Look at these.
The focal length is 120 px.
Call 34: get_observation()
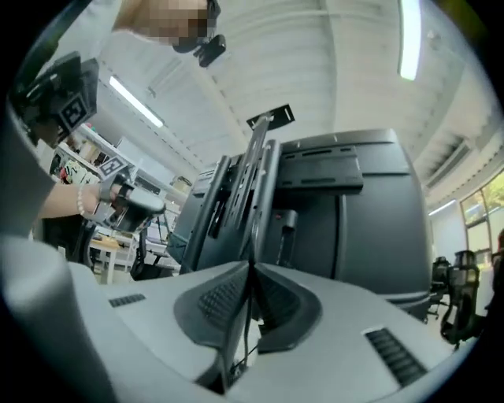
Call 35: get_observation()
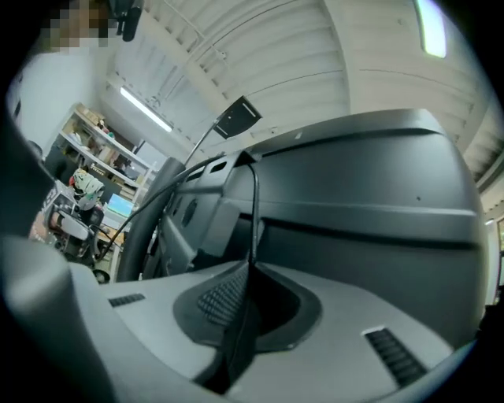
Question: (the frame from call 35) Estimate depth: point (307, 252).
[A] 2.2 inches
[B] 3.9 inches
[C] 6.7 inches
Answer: B

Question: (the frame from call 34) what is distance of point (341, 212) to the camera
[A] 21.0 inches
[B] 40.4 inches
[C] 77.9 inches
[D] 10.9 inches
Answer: D

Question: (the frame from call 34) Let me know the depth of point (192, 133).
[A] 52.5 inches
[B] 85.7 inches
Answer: B

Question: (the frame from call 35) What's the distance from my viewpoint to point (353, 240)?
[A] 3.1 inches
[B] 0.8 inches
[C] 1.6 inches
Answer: A

